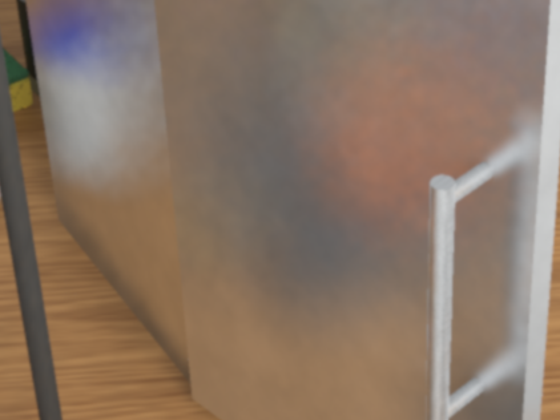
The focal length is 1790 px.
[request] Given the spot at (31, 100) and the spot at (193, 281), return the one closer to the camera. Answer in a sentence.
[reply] Of the spot at (31, 100) and the spot at (193, 281), nearest the camera position is the spot at (193, 281).
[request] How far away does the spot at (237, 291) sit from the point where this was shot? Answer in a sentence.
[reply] The camera depth at the spot at (237, 291) is 101.6 cm.
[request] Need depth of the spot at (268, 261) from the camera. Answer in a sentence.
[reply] The camera is separated from the spot at (268, 261) by 97.5 cm.
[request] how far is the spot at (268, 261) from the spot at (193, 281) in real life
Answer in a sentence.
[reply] The estimated distance from the spot at (268, 261) to the spot at (193, 281) is 8.6 cm.
